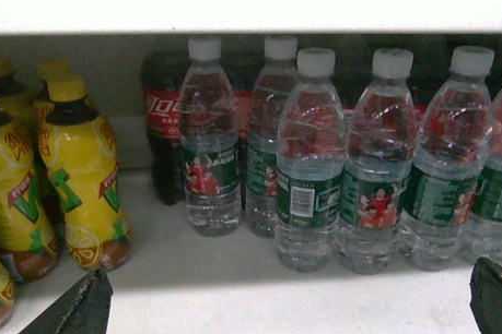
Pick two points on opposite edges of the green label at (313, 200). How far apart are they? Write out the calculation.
Real span: about 5.9 cm
Edge pixels: (276, 199), (338, 202)
Apparent span = sqrt((338 - 276)^2 + (202 - 199)^2) = 62 px
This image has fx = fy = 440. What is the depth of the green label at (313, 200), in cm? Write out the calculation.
Distance = focal length * real span / apparent span = 440 * 5.9 / 62 = 41.9 cm
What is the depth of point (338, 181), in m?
0.41
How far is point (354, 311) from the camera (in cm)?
41.4
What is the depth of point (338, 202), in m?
0.43
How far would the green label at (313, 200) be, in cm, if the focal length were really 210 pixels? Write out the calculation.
Distance = focal length * real span / apparent span = 210 * 5.9 / 62 = 20.0 cm
